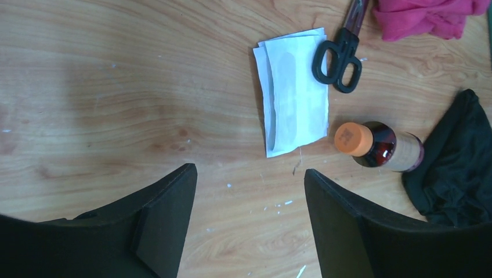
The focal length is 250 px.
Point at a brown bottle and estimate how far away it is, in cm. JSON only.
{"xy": [386, 147], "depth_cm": 22.1}
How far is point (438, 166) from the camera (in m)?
0.327
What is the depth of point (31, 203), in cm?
13.6
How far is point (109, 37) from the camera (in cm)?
13.2
